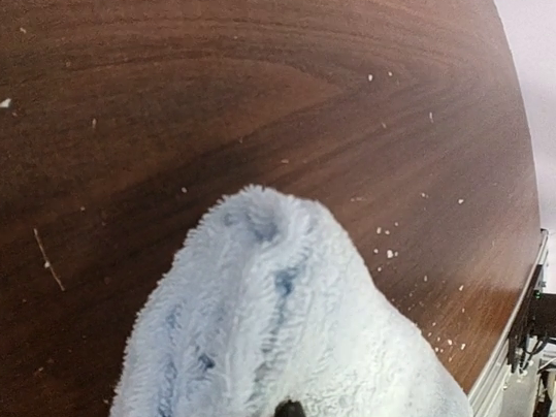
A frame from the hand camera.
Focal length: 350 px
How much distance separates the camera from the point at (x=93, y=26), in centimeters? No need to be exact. 9 cm
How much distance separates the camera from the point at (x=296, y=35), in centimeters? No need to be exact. 14 cm
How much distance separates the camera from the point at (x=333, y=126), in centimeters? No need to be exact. 15 cm
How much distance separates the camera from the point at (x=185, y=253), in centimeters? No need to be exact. 8 cm
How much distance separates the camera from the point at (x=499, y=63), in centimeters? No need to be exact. 36 cm
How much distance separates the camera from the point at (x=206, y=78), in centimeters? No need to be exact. 11 cm
